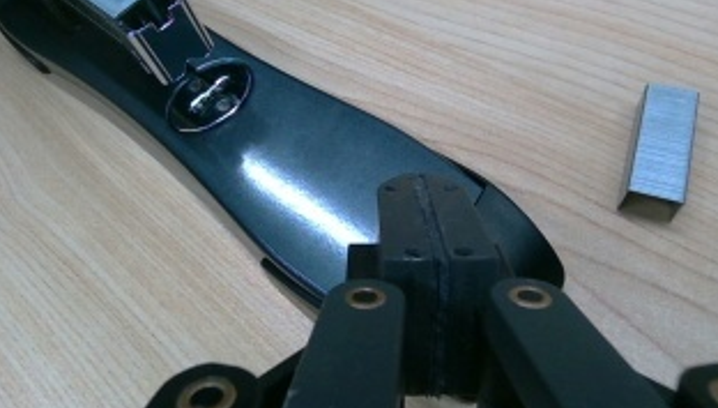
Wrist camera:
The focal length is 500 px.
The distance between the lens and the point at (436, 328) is 76 mm.
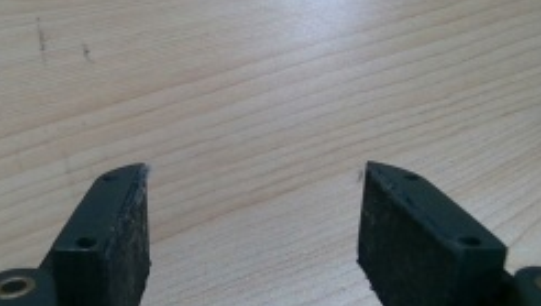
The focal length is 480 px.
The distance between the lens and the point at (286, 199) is 190 mm.
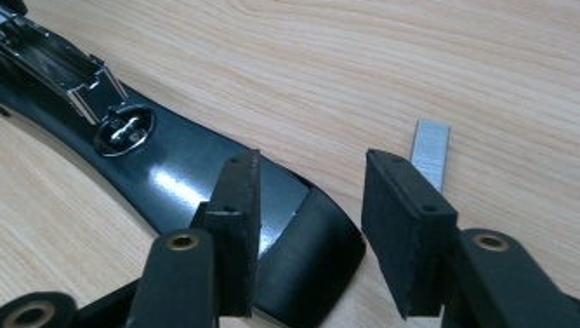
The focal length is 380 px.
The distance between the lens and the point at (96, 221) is 156 mm.
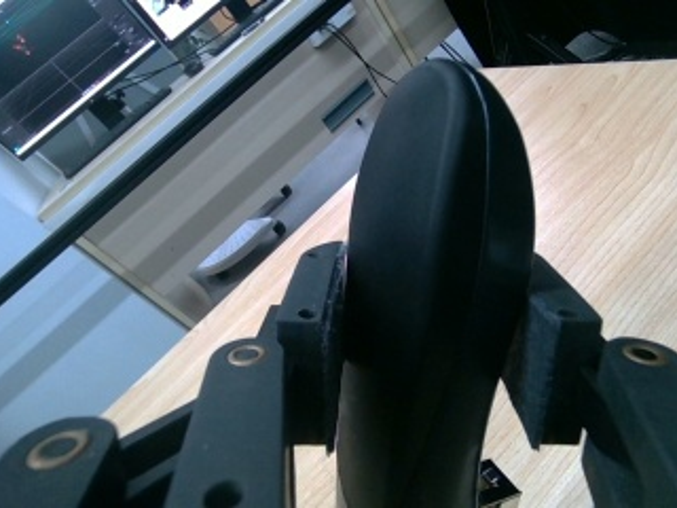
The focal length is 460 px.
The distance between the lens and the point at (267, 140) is 1556 mm.
